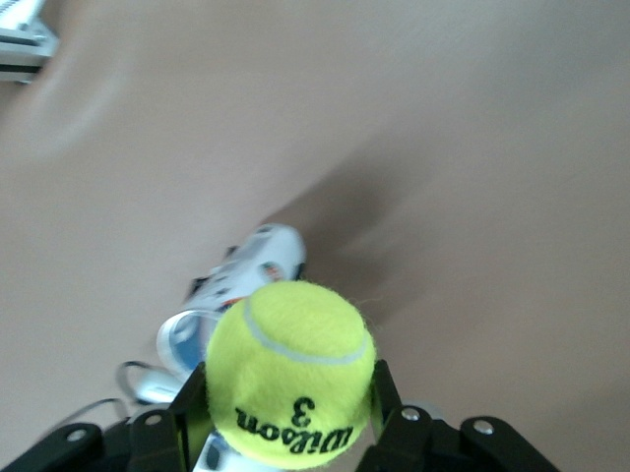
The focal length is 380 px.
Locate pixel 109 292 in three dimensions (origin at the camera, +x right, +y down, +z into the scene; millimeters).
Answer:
(-303, 80, 553)

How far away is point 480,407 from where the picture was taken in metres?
0.524

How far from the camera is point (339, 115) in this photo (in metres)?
0.416

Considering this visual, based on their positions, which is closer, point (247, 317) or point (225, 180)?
point (247, 317)

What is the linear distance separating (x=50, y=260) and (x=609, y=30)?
28.43 inches

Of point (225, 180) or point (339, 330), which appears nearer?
point (339, 330)

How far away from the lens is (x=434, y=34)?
0.373m

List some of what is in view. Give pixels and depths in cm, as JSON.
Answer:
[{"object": "ball", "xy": [292, 369], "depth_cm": 12.4}]

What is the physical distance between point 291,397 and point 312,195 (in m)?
0.346

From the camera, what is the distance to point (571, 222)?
41.8 centimetres

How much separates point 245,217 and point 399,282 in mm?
209

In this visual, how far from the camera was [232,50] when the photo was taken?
1.341 feet

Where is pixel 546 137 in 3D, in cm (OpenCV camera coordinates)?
(23.8, -10.4, 39.1)

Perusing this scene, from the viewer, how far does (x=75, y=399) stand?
651 millimetres

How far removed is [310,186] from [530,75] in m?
0.252

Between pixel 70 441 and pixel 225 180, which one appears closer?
pixel 70 441

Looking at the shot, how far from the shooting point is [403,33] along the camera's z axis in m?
0.377

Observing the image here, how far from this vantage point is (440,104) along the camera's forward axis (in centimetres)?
39.6
